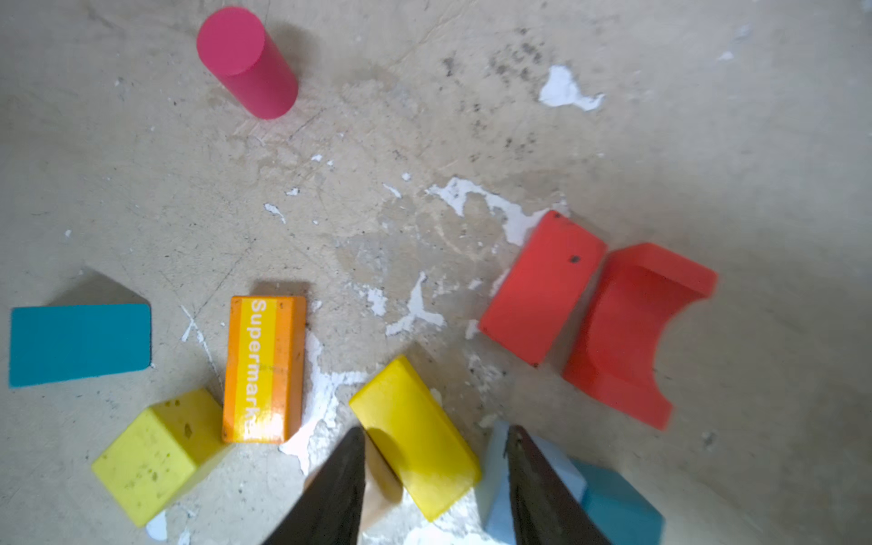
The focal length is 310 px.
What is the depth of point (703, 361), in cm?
14.3
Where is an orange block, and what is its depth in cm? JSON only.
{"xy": [268, 320], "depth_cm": 13.3}
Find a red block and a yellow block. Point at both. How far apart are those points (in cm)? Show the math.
Red block: at (525, 316), depth ≈ 13.1 cm
Yellow block: at (419, 441), depth ≈ 12.6 cm
Gap across the image ≈ 6.5 cm
Depth gap = 13.1 − 12.6 = 0.5 cm
Straight-line distance = √(gap across the image² + depth gap²) = √(6.5² + 0.5²) = 6.5 cm
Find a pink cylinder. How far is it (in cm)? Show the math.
Pixel: (240, 55)
Edge pixels: (221, 82), (275, 45)
Size in the image = √((275 − 221)² + (82 − 45)²) = 65 px
True size ≈ 2.7 cm
Depth = focal length × true size / size in the image = 310 × 2.7 / 65 = 12.9 cm
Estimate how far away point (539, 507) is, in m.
0.067
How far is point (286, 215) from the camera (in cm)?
15.2
